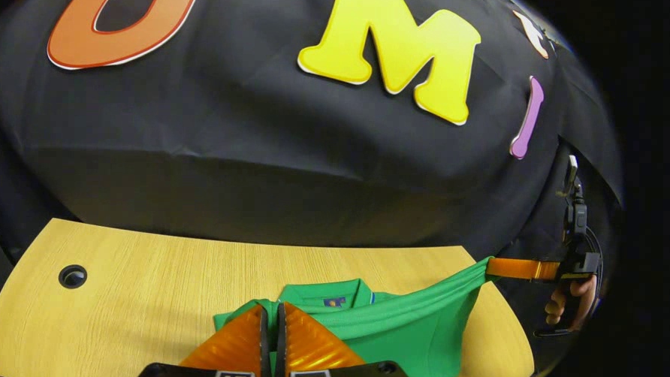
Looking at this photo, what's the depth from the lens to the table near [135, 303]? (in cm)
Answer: 19.8
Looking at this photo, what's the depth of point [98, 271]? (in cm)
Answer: 20.2
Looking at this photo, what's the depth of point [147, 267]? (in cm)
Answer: 26.1
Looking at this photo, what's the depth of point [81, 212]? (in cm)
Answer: 24.7
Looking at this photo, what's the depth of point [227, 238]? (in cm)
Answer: 38.7
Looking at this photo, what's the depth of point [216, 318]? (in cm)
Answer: 23.6
